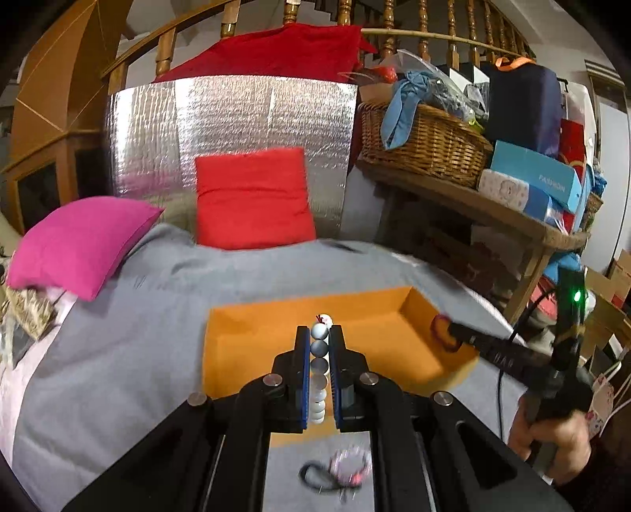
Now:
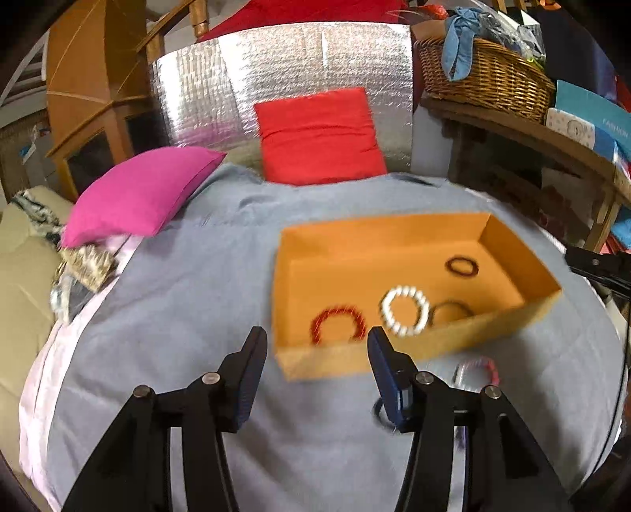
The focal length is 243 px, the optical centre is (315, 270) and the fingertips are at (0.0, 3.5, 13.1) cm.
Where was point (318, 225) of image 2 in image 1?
[245, 305]
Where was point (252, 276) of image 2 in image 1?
[184, 346]
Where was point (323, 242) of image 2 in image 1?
[249, 319]
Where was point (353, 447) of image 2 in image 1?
[283, 504]
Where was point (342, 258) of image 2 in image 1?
[267, 333]
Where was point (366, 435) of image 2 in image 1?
[294, 495]
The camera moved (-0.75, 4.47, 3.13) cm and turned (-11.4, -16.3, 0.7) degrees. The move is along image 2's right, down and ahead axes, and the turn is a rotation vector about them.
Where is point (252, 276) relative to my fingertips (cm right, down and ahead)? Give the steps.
Same point in image 1: (184, 346)
Lens distortion: too large to triangulate
Depth ≈ 36.9 cm
Right of the camera ≈ -9.8 cm
Down from the camera ≈ 0.9 cm
Offset = (right, down, depth) - fingertips = (-9.8, 0.9, 36.9) - (0.0, 3.5, 13.1) = (-9.8, -2.6, 23.8) cm
If I closed now, would that point be between the fingertips? no
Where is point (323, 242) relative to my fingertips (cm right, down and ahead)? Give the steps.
Same point in image 1: (249, 319)
Lens distortion: too large to triangulate
Depth ≈ 36.2 cm
Right of the camera = (x - centre x) × depth / focal length = (323 - 315) × 36.2 / 243 = 1.2 cm
Down from the camera = (y - centre y) × depth / focal length = (242 - 270) × 36.2 / 243 = -4.2 cm
Offset = (right, down, depth) - fingertips = (1.2, -4.2, 36.2) - (0.0, 3.5, 13.1) = (1.2, -7.7, 23.1) cm
If I closed now, would that point be between the fingertips? no
